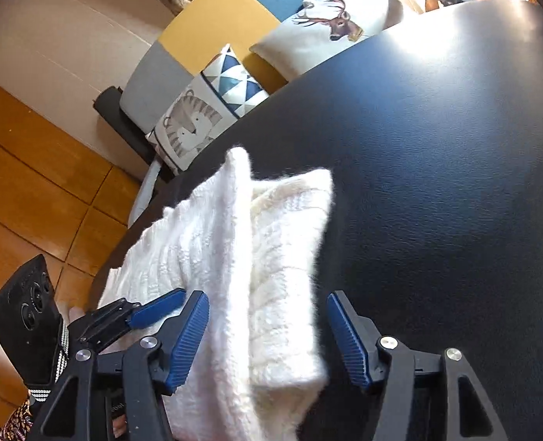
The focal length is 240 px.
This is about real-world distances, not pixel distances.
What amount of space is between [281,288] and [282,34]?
745 millimetres

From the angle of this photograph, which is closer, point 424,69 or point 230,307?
point 230,307

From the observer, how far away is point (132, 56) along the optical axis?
0.84 m

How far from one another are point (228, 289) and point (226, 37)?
88.3 centimetres

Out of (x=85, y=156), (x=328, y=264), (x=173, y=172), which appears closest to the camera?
(x=328, y=264)

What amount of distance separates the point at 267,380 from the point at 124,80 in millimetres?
1408

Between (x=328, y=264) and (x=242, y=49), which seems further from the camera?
(x=242, y=49)

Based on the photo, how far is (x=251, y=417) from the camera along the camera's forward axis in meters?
0.08

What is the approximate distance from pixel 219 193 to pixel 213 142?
24.1 cm

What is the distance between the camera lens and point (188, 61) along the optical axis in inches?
28.46

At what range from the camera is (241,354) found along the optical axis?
4.10 inches

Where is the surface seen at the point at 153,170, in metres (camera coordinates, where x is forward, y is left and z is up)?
(0.912, 0.496, 0.216)

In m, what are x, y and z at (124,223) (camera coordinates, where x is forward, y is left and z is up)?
(1.250, 0.882, -0.011)

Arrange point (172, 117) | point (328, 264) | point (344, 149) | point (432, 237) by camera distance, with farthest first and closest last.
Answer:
point (172, 117) → point (344, 149) → point (328, 264) → point (432, 237)

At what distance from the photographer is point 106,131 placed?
3.742 ft

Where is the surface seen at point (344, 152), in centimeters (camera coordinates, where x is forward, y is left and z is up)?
(19.1, -6.2, 5.8)

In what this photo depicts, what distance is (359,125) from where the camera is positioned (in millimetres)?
194

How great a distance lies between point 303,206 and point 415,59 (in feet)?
0.72

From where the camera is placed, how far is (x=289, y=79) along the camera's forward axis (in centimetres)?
64.6

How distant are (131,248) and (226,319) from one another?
0.29m

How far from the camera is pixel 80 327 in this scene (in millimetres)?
153

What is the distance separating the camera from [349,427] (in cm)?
8.7

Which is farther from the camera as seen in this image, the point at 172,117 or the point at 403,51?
the point at 172,117
